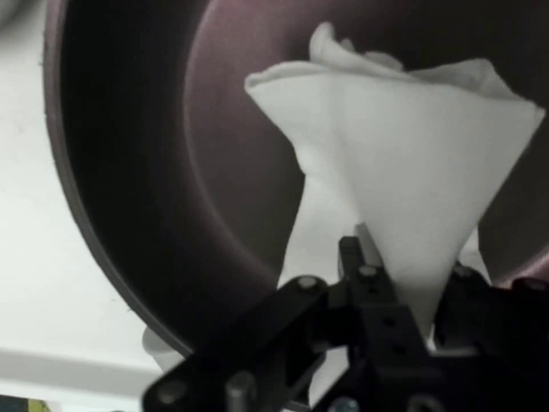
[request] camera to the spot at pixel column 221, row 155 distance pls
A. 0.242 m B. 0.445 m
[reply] A.
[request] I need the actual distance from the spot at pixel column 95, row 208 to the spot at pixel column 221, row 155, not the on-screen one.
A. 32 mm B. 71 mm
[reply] B.
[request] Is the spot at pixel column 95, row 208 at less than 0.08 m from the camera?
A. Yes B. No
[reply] B.
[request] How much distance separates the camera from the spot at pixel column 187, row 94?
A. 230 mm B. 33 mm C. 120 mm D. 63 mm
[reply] A.
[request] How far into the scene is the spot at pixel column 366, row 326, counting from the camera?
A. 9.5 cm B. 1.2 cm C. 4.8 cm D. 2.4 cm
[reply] A.
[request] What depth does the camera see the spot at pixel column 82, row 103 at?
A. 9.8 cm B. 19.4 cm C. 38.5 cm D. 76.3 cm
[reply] B.
